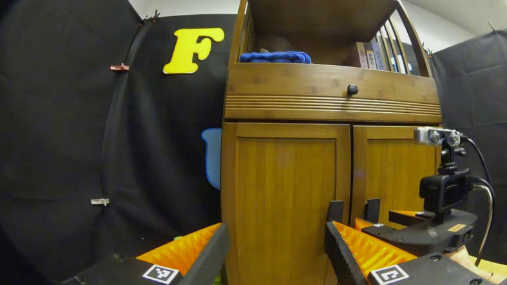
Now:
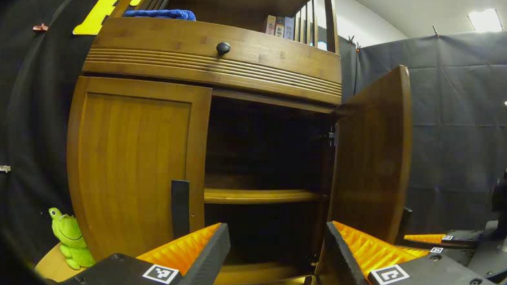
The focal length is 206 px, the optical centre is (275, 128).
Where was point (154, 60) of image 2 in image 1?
[296, 105]
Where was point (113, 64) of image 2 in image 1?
[258, 110]
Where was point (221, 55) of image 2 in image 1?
[351, 95]
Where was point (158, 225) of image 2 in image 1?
[308, 244]
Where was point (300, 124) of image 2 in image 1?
hidden
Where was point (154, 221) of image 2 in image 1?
[304, 241]
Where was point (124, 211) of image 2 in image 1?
[278, 234]
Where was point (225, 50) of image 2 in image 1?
[354, 91]
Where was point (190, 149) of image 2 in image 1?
[340, 176]
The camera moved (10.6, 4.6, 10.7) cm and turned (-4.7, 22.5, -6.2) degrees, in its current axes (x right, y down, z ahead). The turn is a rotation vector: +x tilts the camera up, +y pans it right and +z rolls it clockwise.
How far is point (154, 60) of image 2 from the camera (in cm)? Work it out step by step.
Same point in image 1: (296, 105)
Lens distortion: too large to triangulate
Depth by eye ≈ 32.2 cm
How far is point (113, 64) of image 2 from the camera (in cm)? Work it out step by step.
Same point in image 1: (258, 110)
Lens distortion: too large to triangulate
Depth by eye ≈ 28.7 cm
